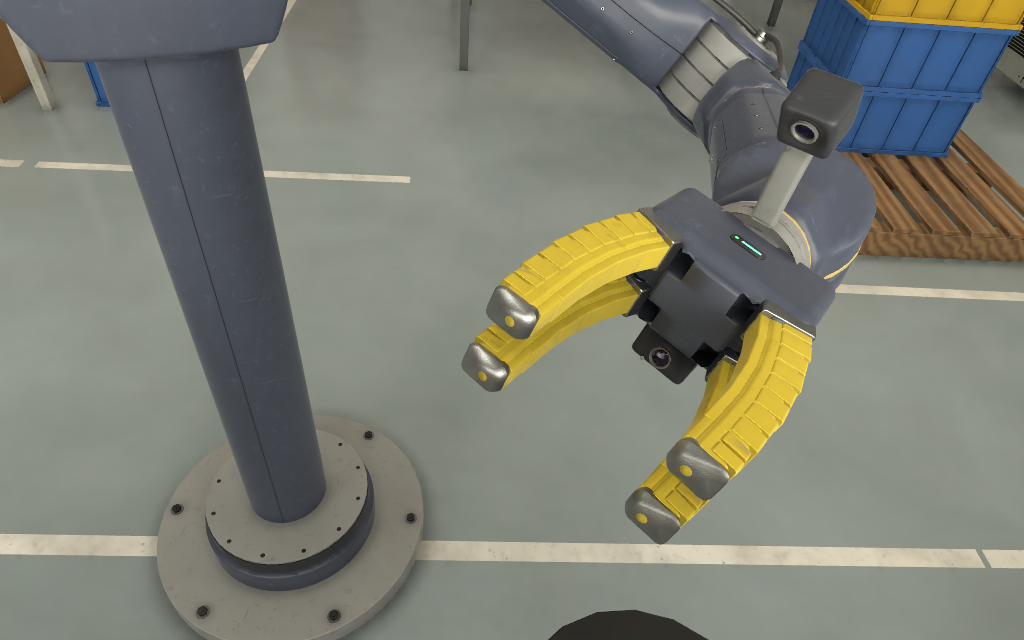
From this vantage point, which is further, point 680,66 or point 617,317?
point 617,317

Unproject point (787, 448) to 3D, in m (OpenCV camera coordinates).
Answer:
(0.703, 0.328, 1.716)

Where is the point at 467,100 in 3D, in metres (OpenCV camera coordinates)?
(-0.200, -0.985, 3.016)

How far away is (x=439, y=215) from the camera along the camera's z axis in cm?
235.0

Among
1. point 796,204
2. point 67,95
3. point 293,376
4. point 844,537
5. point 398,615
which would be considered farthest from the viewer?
point 67,95

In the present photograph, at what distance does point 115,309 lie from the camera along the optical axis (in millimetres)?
1898

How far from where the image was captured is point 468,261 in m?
2.175

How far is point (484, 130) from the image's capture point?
282.5 cm

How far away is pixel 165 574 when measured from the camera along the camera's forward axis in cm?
131.6

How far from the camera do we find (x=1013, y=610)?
4.731 ft

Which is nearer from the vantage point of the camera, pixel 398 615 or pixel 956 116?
pixel 398 615

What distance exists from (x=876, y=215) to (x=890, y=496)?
4.375 ft

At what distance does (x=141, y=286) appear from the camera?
1974mm

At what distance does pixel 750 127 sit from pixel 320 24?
11.700ft

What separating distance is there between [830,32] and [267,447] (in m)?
2.551

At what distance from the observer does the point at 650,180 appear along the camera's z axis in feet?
8.626

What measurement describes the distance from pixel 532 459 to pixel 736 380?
1423 mm

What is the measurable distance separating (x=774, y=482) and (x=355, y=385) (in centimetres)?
107.9

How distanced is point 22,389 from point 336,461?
89.0 cm

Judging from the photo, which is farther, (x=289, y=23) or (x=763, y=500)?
(x=289, y=23)

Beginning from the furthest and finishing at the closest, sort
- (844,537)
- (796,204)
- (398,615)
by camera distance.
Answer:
1. (844,537)
2. (398,615)
3. (796,204)

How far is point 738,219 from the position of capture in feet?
1.087

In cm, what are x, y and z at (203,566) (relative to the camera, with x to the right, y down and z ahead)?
(-61.2, 48.9, 133.3)
